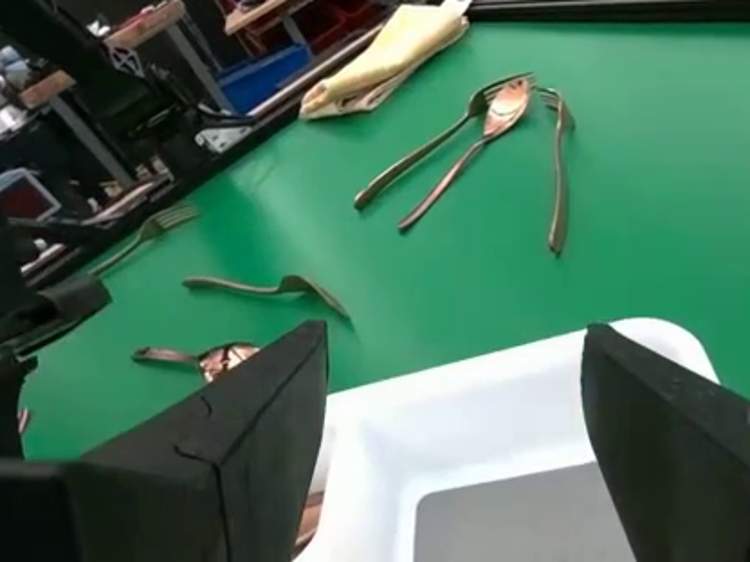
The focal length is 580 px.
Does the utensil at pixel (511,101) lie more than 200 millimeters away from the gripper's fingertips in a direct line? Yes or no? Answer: yes
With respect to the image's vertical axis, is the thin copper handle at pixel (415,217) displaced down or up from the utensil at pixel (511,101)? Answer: down
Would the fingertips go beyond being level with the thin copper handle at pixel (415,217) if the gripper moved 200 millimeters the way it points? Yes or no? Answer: no
